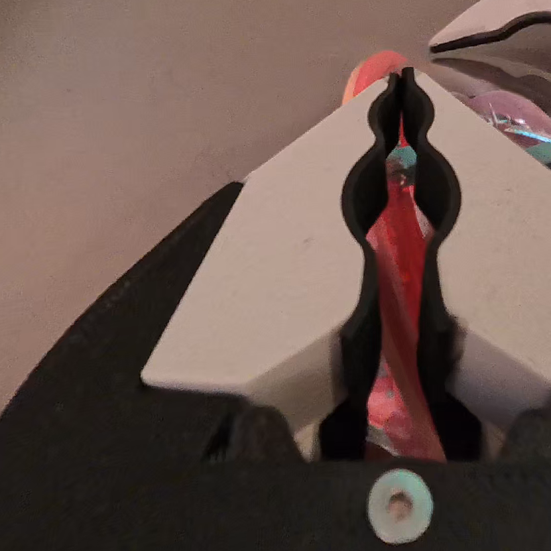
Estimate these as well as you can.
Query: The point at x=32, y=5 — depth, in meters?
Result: 0.266 meters
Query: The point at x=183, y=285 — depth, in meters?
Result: 0.084 meters
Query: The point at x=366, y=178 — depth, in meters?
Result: 0.098 meters
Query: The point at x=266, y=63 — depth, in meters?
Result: 0.266 meters
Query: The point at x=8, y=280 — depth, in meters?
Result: 0.302 meters
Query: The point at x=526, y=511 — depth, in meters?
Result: 0.052 meters
